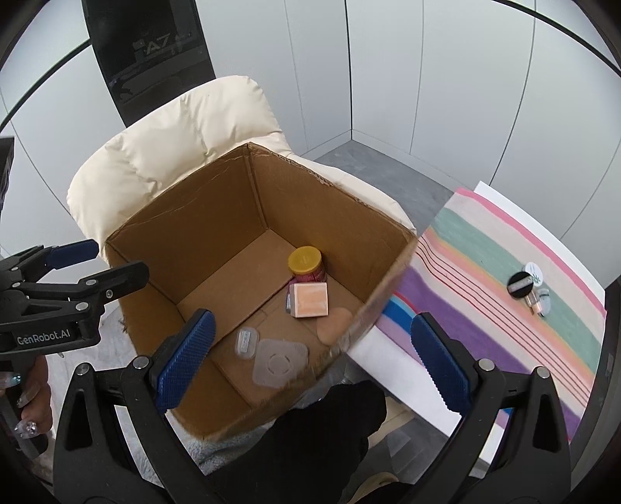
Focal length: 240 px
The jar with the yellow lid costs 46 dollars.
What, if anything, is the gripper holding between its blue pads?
The gripper isn't holding anything; its jaws are wide apart.

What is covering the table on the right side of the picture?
a multicoloured striped cloth

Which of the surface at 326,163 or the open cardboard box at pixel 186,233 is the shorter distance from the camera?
the open cardboard box at pixel 186,233

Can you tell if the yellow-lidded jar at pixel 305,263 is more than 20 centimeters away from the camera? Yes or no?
yes

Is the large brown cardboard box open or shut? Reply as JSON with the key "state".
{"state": "open"}

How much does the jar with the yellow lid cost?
46 dollars

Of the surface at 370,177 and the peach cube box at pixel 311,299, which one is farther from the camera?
the surface at 370,177

